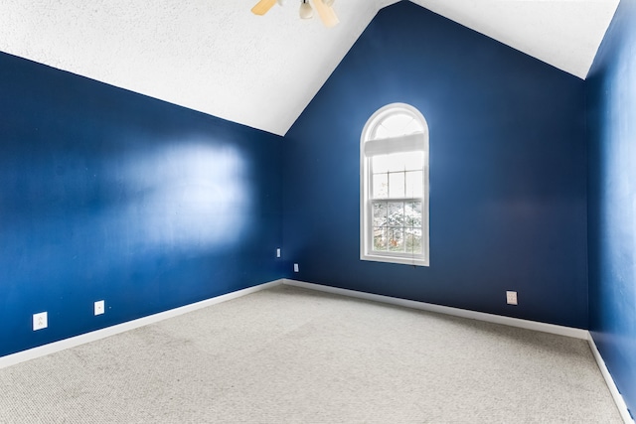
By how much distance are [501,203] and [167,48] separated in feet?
11.3

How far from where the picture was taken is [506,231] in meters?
3.04

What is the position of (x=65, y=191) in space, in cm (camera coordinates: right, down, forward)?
(-210, -17, 259)

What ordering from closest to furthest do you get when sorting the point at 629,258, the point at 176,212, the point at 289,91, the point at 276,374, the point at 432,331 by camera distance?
the point at 629,258 → the point at 276,374 → the point at 432,331 → the point at 176,212 → the point at 289,91

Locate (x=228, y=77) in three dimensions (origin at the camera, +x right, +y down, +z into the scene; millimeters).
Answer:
(-993, -1481, 3438)

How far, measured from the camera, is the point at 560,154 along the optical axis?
276 centimetres

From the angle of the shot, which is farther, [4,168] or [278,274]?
[278,274]

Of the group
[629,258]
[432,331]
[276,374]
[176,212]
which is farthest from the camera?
[176,212]

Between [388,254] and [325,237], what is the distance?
913 mm

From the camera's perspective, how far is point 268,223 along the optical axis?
4.55 meters

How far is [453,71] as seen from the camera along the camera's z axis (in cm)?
330

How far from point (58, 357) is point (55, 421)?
94 centimetres

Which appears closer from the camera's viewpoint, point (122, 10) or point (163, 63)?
point (122, 10)

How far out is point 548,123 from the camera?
2.81 metres

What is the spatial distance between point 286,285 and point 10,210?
10.4ft

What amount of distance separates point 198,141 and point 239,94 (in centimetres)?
75

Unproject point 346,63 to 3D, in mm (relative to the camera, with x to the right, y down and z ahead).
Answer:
(373, -1961, 4098)

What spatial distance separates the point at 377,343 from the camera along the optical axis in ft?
8.67

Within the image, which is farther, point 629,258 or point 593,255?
point 593,255

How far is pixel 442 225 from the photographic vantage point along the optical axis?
3.41 meters

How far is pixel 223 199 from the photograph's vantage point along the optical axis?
3.89 meters

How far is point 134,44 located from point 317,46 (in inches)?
76.3

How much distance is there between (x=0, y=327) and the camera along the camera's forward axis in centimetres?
227
